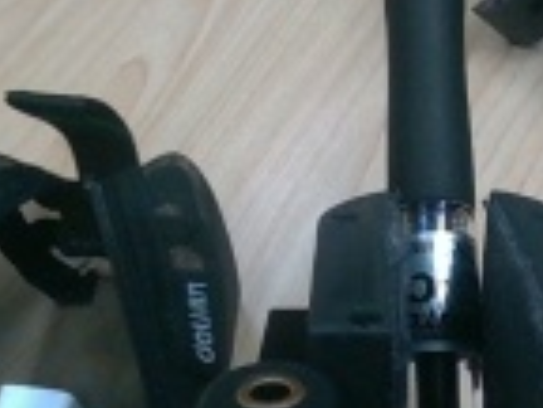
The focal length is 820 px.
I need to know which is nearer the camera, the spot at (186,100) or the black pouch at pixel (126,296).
The black pouch at pixel (126,296)
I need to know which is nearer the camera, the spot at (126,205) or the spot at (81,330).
The spot at (126,205)
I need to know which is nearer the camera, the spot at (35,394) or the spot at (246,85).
The spot at (35,394)
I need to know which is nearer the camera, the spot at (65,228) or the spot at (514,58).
The spot at (65,228)
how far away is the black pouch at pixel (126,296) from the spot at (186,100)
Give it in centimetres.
14.4 cm
